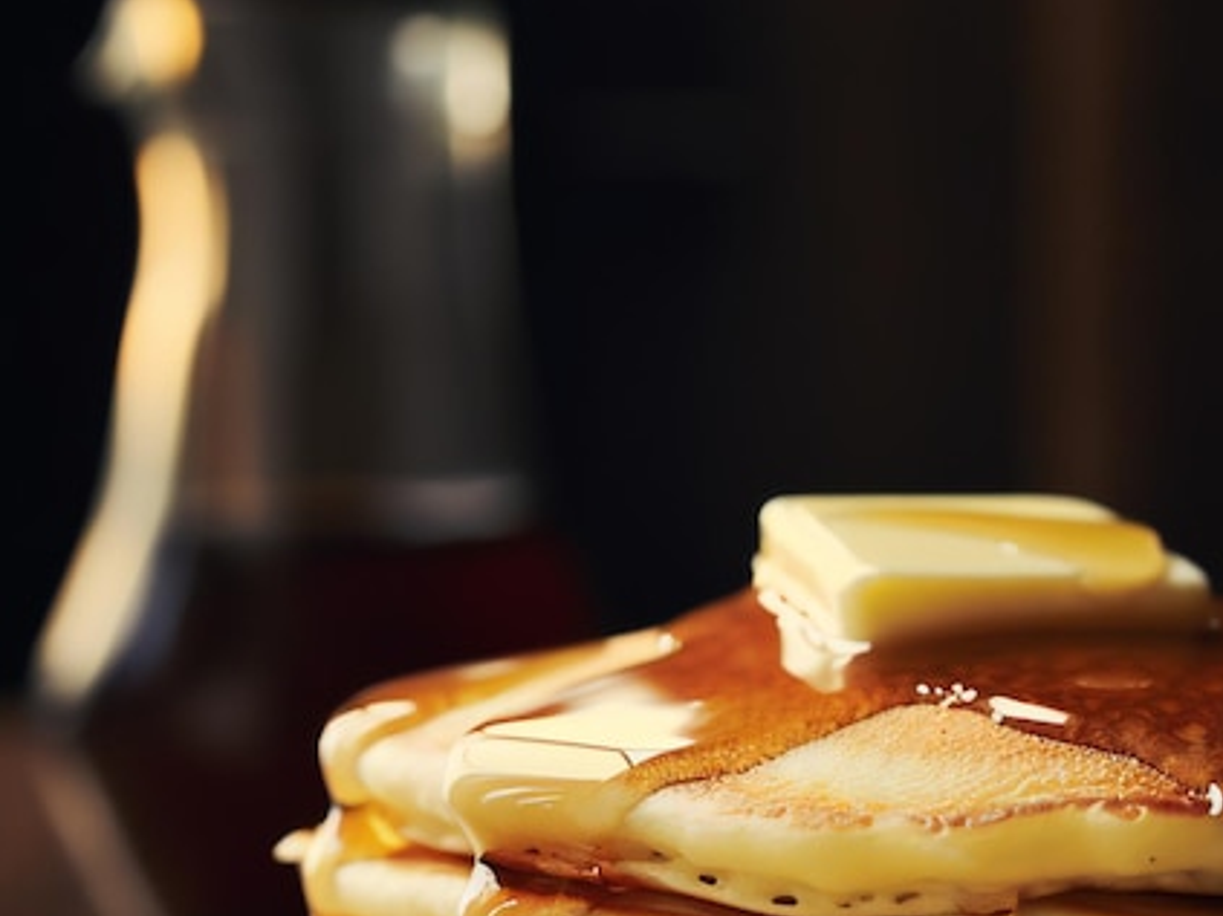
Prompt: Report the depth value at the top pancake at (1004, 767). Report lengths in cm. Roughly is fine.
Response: approximately 39 centimetres

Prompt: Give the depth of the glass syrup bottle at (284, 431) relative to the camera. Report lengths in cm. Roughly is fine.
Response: approximately 65 centimetres

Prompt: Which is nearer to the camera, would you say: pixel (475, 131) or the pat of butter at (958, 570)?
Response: the pat of butter at (958, 570)

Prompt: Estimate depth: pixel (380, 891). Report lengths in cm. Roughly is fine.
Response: approximately 43 centimetres

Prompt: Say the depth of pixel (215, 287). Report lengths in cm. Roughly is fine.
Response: approximately 65 centimetres

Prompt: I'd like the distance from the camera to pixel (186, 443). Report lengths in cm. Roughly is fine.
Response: approximately 66 centimetres

